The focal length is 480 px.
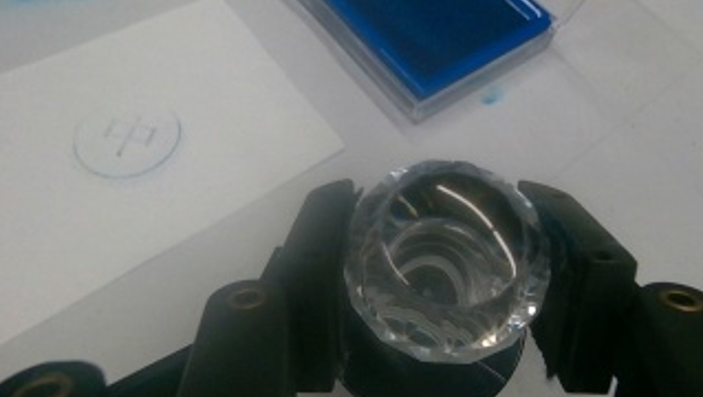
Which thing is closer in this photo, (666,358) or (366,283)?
(666,358)

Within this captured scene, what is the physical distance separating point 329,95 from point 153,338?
0.380 feet

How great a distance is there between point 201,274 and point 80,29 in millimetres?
129

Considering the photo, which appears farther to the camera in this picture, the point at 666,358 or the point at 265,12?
the point at 265,12

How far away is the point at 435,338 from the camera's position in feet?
0.261

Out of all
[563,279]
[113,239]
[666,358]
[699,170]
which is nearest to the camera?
[666,358]

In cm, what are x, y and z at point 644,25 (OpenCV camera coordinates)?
(15.7, -9.3, 24.3)

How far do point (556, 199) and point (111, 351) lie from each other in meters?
0.142

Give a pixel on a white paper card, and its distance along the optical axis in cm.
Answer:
(42, 195), 18.2 cm

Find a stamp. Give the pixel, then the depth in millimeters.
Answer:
(441, 274), 85 millimeters

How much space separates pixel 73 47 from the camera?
215mm

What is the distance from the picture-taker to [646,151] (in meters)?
0.204

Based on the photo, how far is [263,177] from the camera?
18.9 centimetres

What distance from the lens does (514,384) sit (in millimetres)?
156

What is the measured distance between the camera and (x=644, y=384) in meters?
0.063

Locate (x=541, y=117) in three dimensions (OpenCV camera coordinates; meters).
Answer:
(0.086, -0.036, 0.209)

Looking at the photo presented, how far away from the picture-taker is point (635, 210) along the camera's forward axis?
18.9cm

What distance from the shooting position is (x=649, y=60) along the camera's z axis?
230mm
